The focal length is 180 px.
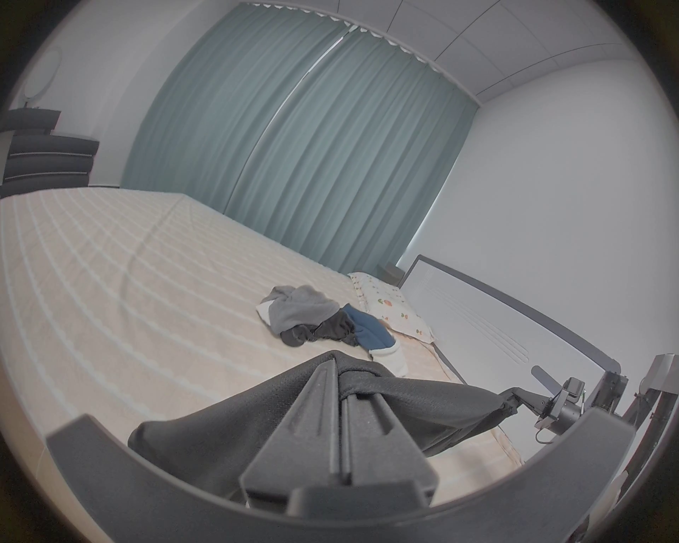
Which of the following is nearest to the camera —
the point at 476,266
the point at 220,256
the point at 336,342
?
the point at 336,342

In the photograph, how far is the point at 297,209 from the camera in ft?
5.066

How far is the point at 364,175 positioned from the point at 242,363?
162.5cm

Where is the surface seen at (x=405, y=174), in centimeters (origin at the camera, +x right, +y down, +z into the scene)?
(63.3, -92.1, 154.8)

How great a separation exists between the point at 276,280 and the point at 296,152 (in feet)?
4.099

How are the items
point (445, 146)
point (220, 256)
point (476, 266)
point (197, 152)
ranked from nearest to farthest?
1. point (220, 256)
2. point (476, 266)
3. point (197, 152)
4. point (445, 146)

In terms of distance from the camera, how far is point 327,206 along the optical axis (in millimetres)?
1568

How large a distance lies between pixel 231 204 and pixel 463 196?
199.0 centimetres

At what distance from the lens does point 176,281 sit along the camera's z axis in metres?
0.389

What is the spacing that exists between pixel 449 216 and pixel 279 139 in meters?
1.580

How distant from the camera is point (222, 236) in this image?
2.727 ft

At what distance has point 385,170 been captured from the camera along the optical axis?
1513 mm

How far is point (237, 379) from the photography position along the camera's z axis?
11.05 inches

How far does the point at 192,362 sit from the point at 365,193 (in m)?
1.646

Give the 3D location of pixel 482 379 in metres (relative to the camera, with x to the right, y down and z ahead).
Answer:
(0.604, 0.451, 0.573)

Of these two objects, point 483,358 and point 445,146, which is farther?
point 445,146

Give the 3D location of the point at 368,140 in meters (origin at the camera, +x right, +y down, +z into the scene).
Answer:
(0.268, -1.177, 1.413)

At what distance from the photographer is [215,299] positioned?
0.430 m

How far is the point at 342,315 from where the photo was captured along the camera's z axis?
557 millimetres

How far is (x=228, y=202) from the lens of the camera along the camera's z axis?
144.3 centimetres

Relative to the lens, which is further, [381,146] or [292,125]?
[381,146]

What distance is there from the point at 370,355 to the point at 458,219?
1232 mm

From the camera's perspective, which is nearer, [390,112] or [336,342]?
[336,342]
